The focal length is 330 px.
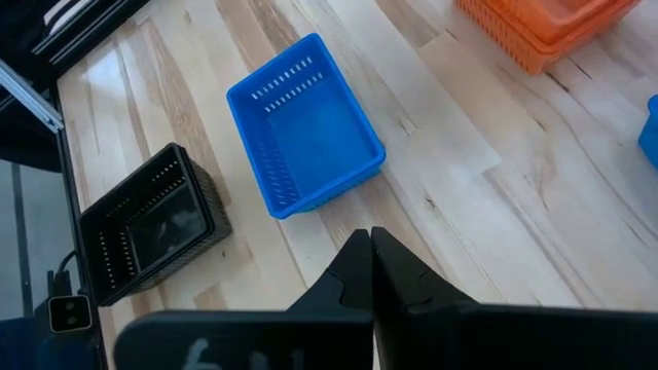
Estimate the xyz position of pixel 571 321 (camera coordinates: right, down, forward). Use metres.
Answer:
(0.025, 0.014, 0.035)

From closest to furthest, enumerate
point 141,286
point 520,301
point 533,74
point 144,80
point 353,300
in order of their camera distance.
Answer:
point 353,300 → point 520,301 → point 533,74 → point 141,286 → point 144,80

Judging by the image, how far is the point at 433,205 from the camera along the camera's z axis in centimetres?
31.2

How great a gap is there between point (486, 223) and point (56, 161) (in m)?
0.651

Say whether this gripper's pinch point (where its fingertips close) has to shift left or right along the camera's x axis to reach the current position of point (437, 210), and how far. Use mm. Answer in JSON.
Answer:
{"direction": "right", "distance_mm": 86}

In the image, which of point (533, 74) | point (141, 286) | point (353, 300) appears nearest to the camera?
point (353, 300)

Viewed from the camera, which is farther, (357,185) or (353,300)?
(357,185)

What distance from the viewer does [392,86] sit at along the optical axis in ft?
1.167

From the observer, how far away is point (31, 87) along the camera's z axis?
0.537 m

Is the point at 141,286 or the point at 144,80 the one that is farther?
the point at 144,80

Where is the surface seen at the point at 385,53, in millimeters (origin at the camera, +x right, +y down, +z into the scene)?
(58, -149, 369)

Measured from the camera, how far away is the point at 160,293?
0.397 metres

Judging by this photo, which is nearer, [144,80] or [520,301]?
[520,301]

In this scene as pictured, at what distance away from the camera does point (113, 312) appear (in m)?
0.415

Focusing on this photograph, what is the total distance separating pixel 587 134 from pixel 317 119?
25.4 cm

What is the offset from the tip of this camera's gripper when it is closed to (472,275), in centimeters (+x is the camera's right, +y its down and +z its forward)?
(11.0, 5.7, 17.7)

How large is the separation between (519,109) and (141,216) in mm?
440

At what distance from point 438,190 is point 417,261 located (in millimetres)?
246

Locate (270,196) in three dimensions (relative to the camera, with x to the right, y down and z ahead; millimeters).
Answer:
(-57, 8, 304)

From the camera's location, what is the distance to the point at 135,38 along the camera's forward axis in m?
0.540

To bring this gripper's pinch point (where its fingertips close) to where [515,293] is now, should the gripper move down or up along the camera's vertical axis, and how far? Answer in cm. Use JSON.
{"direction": "down", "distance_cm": 6.8}

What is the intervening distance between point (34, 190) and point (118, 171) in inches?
8.04

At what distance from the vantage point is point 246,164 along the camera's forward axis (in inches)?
15.72

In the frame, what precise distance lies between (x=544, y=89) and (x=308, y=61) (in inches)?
8.93

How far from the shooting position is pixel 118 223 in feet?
1.337

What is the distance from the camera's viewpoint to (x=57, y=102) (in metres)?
0.574

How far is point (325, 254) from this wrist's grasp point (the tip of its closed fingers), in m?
0.234
